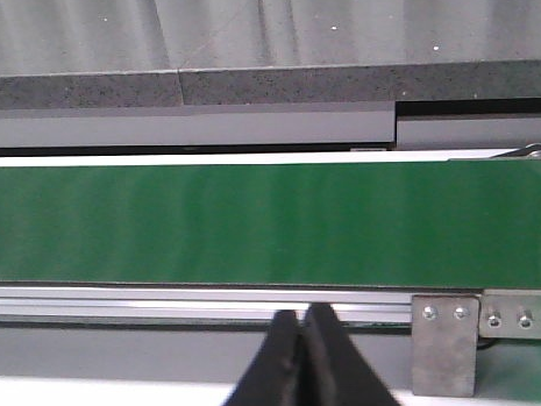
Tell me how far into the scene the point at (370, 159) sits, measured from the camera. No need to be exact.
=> Around 587 millimetres
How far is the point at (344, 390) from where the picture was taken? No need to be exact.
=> Around 81 millimetres
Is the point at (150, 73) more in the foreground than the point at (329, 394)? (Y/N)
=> N
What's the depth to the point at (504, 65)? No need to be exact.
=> Around 529 millimetres
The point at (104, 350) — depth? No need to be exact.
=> Around 380 millimetres
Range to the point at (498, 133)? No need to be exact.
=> Around 578 millimetres
